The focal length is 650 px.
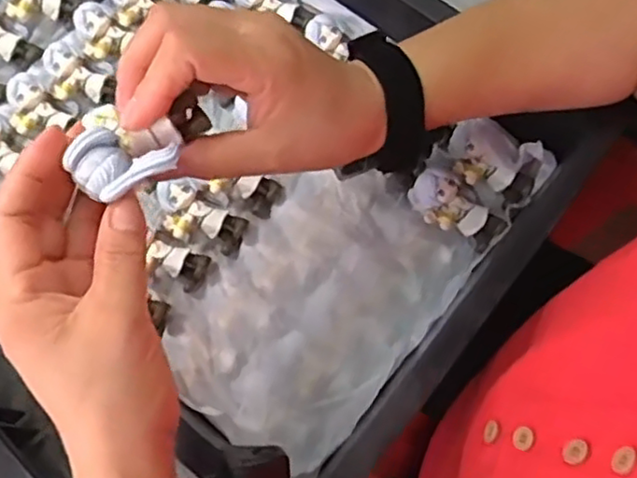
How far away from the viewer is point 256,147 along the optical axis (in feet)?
0.954

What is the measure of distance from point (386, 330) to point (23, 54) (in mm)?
322

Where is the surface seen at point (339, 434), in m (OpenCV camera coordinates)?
(0.013, 0.118, 0.394)

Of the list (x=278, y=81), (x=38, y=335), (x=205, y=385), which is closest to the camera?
(x=38, y=335)

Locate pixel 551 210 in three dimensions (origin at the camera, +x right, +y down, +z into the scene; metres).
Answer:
(0.132, -0.016, 0.369)

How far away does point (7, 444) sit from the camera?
342 mm

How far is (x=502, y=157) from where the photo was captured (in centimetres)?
42.2

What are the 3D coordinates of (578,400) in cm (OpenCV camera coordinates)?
(11.5, 7.1, 28.9)

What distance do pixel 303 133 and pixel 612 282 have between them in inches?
6.23

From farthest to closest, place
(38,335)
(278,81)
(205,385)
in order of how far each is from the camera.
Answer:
(205,385) > (278,81) > (38,335)

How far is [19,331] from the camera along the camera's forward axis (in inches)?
9.65

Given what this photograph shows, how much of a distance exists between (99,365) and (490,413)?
0.669ft

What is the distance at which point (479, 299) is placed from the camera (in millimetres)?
354

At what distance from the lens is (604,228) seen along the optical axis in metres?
0.853

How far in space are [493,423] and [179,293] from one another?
0.210 meters

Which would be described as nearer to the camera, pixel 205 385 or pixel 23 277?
pixel 23 277

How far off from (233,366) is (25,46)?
0.274 m

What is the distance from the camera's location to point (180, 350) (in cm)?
40.5

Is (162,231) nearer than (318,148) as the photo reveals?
No

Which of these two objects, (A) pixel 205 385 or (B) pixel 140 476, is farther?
(A) pixel 205 385

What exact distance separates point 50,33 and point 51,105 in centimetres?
7.7

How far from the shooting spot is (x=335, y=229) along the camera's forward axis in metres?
0.429

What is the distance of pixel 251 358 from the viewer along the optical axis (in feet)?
1.345
